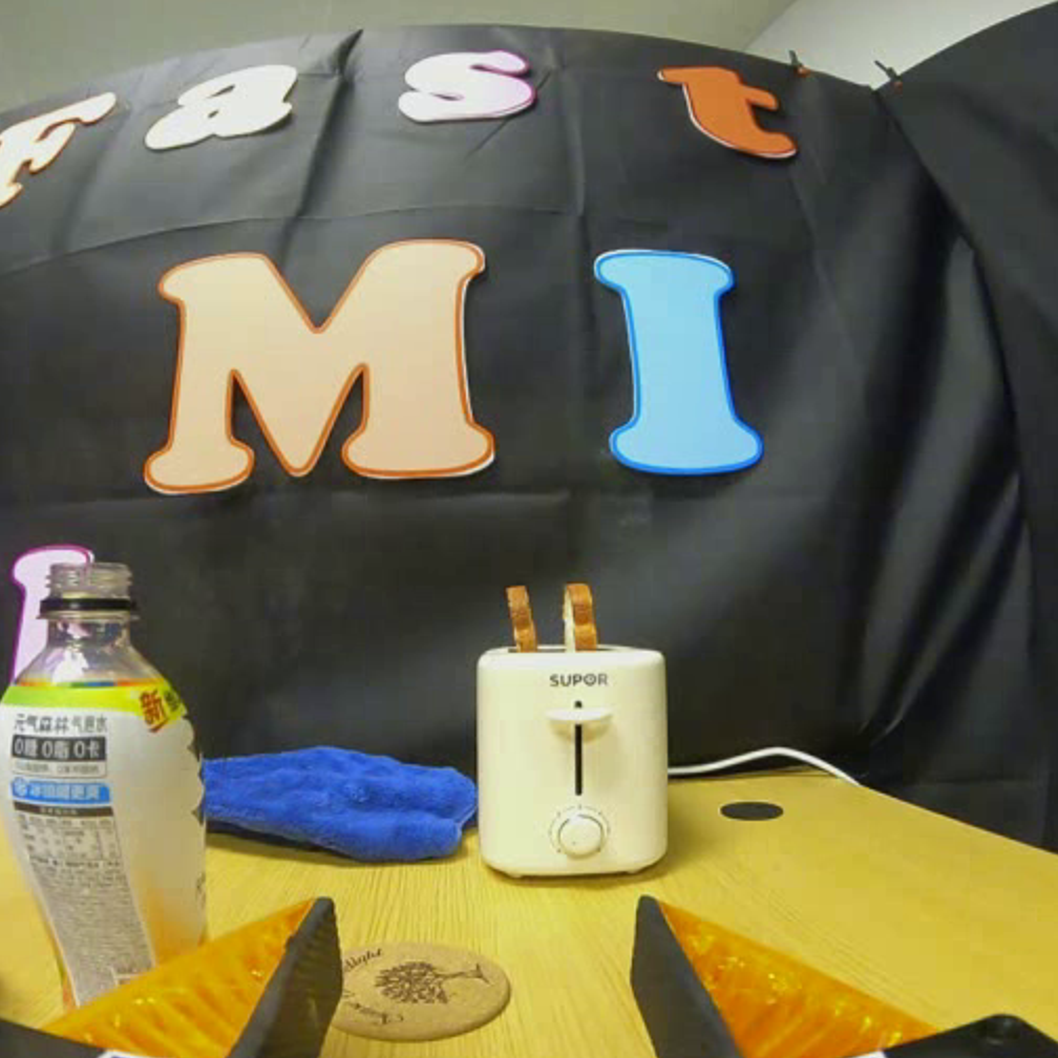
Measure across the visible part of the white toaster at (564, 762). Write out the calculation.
True span ≈ 14.6 cm
Opposite edges: (477, 762), (666, 762)
Span in the image = 666 − 477 = 189 px
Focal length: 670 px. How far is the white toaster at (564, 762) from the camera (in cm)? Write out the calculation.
Depth = focal length × true span / span in the image = 670 × 14.6 / 189 = 51.8 cm
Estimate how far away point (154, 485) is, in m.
0.778
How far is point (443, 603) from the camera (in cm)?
81.1
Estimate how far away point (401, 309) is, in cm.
79.6
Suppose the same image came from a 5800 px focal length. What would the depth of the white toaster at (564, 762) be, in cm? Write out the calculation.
Depth = focal length × true span / span in the image = 5800 × 14.6 / 189 = 448.0 cm
